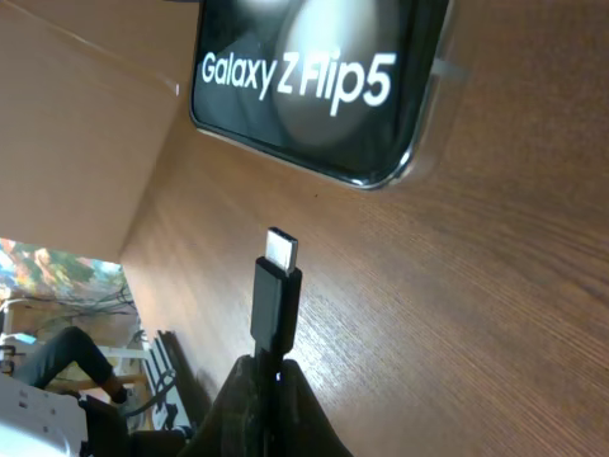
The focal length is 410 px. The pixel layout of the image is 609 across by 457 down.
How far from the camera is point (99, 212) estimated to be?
0.817m

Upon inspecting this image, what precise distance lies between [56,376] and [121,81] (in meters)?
1.531

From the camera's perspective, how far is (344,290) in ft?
1.215

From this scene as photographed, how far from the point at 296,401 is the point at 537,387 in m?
0.228

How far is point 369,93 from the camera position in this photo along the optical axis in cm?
6.0

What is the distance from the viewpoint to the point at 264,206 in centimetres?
49.7

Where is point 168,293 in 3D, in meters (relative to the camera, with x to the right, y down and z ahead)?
(-0.217, 0.104, 0.641)

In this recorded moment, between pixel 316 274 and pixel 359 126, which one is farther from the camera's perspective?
pixel 316 274

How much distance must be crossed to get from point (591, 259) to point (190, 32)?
0.761 metres

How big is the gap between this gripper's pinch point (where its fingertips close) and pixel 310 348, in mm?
298

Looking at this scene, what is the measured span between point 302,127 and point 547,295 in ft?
0.781

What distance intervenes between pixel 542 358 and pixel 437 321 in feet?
0.226

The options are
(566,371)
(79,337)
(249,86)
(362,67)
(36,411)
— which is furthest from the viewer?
(79,337)

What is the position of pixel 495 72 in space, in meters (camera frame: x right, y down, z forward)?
(0.142, -0.116, 0.316)

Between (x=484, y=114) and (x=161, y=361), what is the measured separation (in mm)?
503

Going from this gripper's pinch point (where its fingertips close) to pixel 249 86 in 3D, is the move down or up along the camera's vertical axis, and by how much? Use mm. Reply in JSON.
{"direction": "up", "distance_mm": 64}

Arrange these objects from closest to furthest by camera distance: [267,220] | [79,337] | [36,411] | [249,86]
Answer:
[249,86]
[36,411]
[267,220]
[79,337]

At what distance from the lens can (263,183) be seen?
51.2cm

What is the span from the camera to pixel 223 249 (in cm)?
54.4

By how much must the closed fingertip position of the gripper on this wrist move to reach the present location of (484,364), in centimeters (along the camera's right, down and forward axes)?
(12.0, 5.2, 17.4)

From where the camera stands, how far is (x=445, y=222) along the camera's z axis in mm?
314

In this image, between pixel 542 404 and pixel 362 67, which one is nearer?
pixel 362 67

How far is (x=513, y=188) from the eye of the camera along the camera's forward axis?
11.18 inches

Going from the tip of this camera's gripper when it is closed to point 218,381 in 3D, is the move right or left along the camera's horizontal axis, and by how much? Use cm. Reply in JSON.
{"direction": "left", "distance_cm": 9.4}

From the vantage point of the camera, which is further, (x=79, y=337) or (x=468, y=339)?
(x=79, y=337)

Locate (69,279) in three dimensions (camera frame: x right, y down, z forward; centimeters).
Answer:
(-148.1, 32.3, 247.7)

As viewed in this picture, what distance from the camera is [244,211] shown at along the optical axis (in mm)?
529
